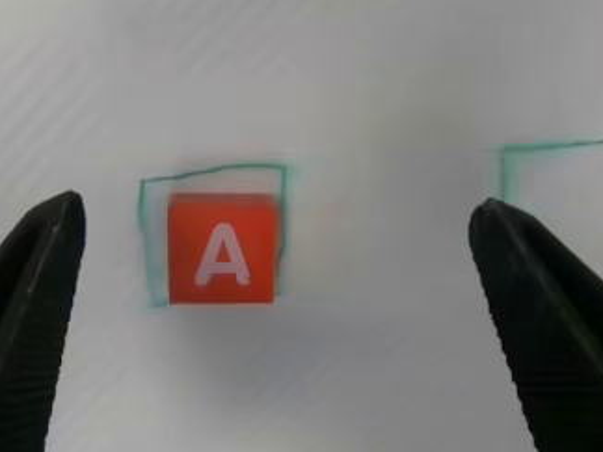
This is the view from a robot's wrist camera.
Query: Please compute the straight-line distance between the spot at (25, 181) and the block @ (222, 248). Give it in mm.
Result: Looks like 61 millimetres.
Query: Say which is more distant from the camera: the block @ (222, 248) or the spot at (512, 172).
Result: The spot at (512, 172) is the farther one.
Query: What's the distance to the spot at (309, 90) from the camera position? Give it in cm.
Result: 17.3 centimetres, roughly.
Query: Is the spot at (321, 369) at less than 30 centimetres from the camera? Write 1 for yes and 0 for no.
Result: 1
